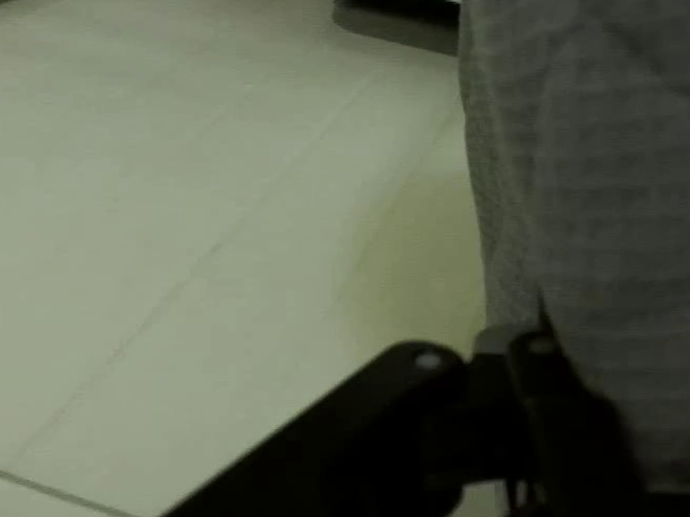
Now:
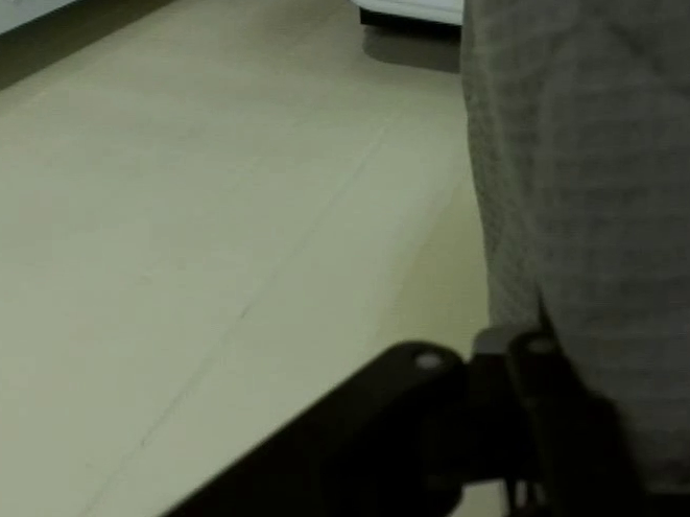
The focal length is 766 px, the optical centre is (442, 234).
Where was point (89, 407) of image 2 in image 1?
[54, 326]
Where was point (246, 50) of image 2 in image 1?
[214, 8]
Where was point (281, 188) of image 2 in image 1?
[251, 138]
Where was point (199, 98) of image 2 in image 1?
[166, 48]
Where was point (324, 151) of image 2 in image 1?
[294, 108]
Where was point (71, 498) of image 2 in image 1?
[36, 409]
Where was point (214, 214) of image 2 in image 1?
[182, 157]
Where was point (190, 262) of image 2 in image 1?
[158, 199]
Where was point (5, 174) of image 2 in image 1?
out of view
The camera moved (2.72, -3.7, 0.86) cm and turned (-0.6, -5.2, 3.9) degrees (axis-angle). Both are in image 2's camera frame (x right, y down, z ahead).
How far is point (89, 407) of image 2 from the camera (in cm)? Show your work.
Match in image 1: (54, 326)
Lens distortion: small
With the camera's turn undone = (54, 326) rotated by (0.6, 5.2, -3.9) degrees = (145, 337)
Parallax in y = 337 - 407 = -70 px
Pixels from centre = 337 - 234 = 103 px
Depth = (focal length × move down - pixels from centre × move ahead) / parallax = (766 × (-3.7) - 103 × 0.86) / (-70) = (-2834.2 - 88.58) / (-70) = -2922.78 / (-70) = 41.8 cm
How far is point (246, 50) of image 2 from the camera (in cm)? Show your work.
Match in image 1: (214, 8)
Lens distortion: small
With the camera's turn undone = (214, 8) rotated by (0.6, 5.2, -3.9) degrees = (273, 18)
Parallax in y = 18 - 50 = -32 px
Pixels from centre = 18 - 234 = -216 px
Depth = (focal length × move down - pixels from centre × move ahead) / parallax = (766 × (-3.7) - (-216) × 0.86) / (-32) = (-2834.2 - (-185.76)) / (-32) = -2648.44 / (-32) = 82.8 cm
